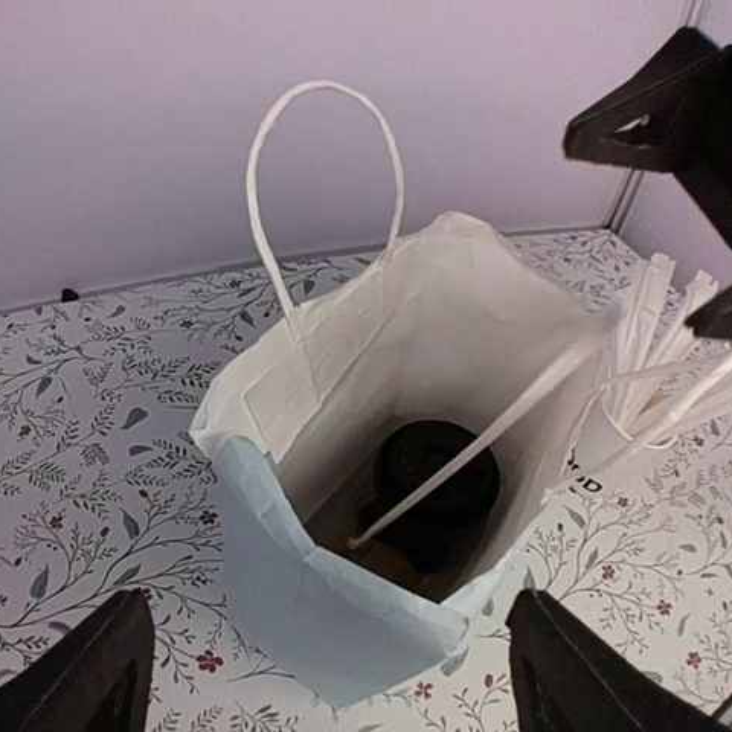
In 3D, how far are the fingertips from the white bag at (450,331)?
27.2 cm.

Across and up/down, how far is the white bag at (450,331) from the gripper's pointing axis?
Right by 8.0 cm, down by 4.4 cm.

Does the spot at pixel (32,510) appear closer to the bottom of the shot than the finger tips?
No.

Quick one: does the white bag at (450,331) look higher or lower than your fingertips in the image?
Higher.

